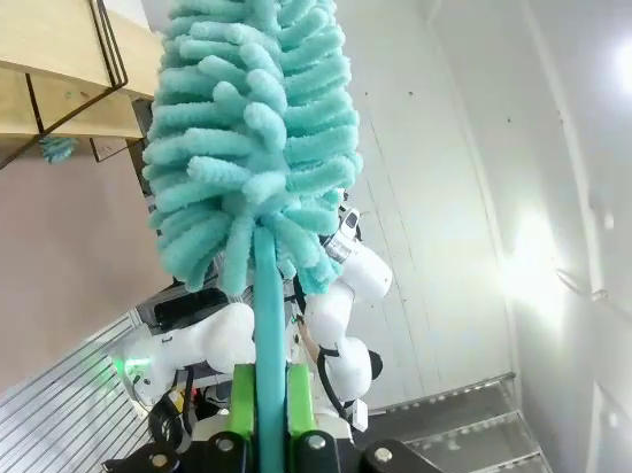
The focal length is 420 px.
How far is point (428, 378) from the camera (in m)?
3.886
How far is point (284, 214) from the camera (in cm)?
12.6
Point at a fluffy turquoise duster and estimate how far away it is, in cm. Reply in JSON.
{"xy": [255, 132], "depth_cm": 11.6}
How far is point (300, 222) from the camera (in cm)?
12.7
